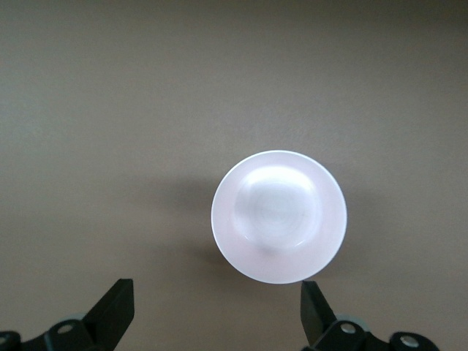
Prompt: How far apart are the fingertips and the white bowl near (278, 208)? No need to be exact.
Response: 15 cm

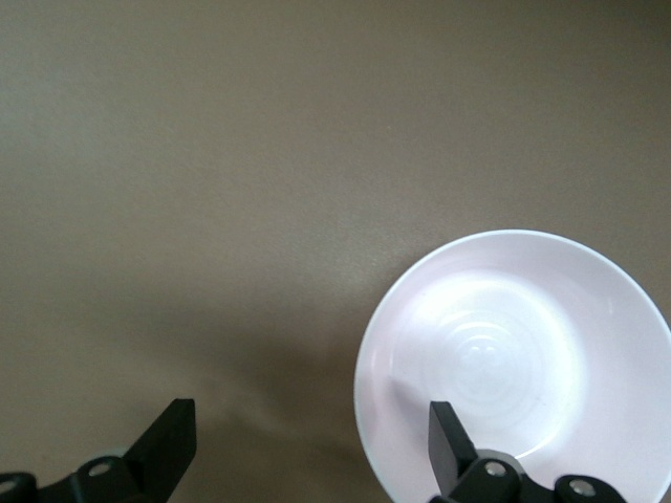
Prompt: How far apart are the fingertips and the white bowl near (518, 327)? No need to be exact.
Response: 11 cm

